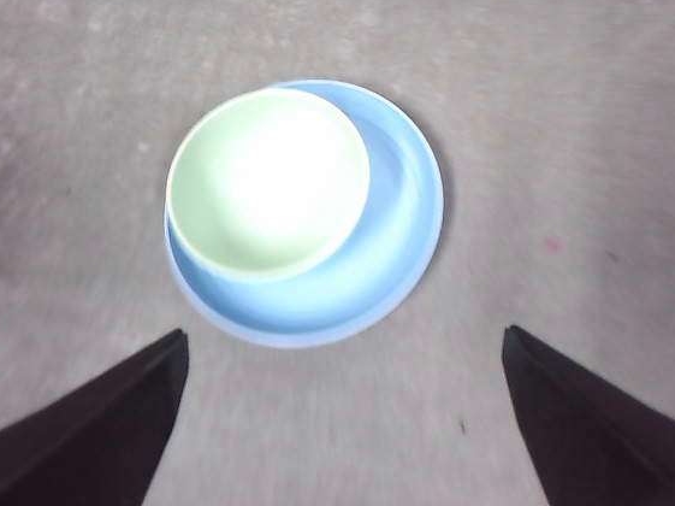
| width across the bowl near <267, 182> (inches) | 5 |
| lens-to-bowl near <267, 182> distance (inches) | 17 |
| the plate near <390, 241> ↔ the bowl near <267, 182> distance (inches) | 4 |
